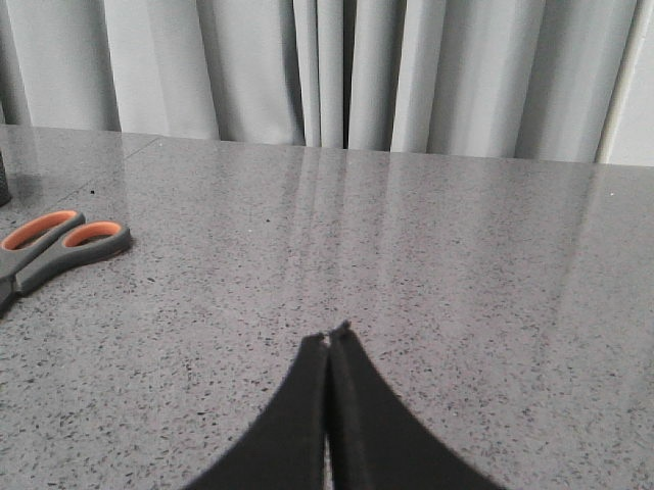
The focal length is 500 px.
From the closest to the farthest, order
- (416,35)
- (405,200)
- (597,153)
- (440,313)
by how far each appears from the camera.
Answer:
(440,313), (405,200), (416,35), (597,153)

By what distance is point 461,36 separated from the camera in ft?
2.056

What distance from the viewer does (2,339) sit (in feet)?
0.853

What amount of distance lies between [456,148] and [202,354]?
517 millimetres

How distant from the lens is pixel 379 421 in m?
0.077

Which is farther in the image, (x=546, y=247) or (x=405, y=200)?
(x=405, y=200)

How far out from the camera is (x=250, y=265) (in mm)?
346

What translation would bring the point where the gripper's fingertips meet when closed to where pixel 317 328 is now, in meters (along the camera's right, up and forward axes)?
(-0.008, -0.021, 0.165)

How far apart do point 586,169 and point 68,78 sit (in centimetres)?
65.5

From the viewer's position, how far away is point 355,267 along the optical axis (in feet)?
1.150

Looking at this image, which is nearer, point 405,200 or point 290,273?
point 290,273

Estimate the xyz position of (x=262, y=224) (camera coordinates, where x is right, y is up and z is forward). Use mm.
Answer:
(-57, 9, 413)

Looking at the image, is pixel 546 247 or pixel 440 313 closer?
pixel 440 313

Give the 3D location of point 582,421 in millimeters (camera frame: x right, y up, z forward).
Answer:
(114, -84, 228)

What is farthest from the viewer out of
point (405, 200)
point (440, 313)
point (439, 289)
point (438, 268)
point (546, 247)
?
point (405, 200)

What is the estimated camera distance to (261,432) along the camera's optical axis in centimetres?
7.4

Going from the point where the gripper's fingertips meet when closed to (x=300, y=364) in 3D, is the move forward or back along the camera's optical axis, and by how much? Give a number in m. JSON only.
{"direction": "back", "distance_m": 0.022}

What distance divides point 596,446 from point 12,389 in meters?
0.258

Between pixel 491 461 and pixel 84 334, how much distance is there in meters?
0.209

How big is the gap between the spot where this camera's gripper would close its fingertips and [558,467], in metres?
0.140

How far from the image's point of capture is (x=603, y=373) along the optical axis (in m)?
0.259

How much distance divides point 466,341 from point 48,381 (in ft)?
0.690

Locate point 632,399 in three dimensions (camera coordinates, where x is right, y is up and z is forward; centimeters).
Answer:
(14.4, -7.9, 24.2)

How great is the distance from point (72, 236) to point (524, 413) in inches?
12.00

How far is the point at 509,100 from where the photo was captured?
639 millimetres

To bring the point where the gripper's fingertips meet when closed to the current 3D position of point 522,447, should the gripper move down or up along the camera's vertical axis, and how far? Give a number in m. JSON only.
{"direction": "down", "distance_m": 0.058}

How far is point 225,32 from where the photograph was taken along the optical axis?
64.6 cm
